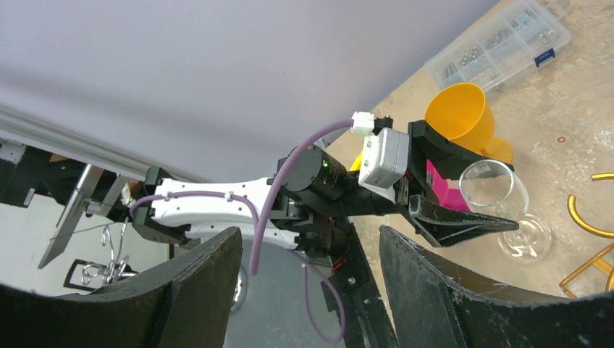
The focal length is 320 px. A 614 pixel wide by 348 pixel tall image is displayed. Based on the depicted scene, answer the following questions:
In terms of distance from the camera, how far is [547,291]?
1.385 ft

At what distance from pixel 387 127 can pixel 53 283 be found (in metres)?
2.795

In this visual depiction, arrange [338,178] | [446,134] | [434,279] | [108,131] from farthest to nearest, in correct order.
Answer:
[108,131]
[446,134]
[338,178]
[434,279]

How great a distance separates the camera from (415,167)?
1.060 feet

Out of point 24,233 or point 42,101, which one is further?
point 24,233

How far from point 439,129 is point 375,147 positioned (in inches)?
9.45

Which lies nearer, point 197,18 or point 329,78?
point 197,18

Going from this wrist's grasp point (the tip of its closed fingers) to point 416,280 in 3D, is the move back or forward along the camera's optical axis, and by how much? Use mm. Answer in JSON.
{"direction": "back", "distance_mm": 55}

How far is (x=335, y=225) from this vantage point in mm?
676

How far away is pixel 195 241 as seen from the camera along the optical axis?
0.538 m

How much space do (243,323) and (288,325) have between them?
6.71 inches

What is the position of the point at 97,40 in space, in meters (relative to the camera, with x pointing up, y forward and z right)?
(0.237, 0.535, -0.372)

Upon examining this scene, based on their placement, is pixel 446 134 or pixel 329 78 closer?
pixel 446 134

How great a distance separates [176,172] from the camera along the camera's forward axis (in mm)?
808

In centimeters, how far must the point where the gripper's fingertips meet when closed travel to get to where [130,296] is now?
9.2

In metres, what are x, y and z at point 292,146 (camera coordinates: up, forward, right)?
(0.085, 0.831, -0.055)

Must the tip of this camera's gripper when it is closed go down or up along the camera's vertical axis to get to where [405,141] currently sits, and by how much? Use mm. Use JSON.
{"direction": "up", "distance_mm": 59}

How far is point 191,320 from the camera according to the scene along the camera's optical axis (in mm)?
85

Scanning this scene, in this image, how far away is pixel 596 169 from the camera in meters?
0.429

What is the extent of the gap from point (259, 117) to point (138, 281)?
684 mm

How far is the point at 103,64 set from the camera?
1.858 feet

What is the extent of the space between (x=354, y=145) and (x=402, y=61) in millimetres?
217

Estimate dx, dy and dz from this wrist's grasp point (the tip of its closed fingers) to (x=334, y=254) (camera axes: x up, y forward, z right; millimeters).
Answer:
(-132, 503, 46)

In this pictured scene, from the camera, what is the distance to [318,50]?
2.115 ft

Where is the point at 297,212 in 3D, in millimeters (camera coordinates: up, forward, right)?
(-44, 407, -20)

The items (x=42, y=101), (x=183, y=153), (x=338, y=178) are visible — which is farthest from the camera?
(x=183, y=153)

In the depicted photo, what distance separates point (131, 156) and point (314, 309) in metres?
0.549
